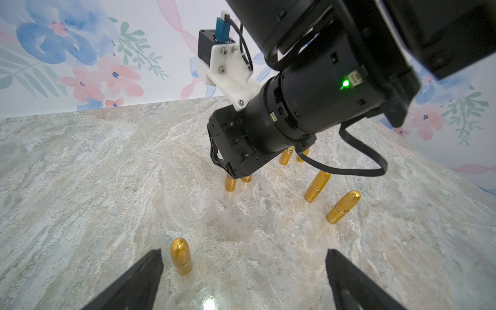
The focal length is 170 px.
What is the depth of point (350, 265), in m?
0.078
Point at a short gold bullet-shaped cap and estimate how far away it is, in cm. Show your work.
Location: (181, 256)
Endpoints: (171, 258), (190, 254)
Apparent size = √((190 - 171)² + (258 - 254)²) = 19 px
Real size ≈ 1.8 cm
Distance = focal length · real size / apparent size = 170 · 1.8 / 19 = 16.1 cm
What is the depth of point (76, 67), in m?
0.356
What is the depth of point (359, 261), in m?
0.255
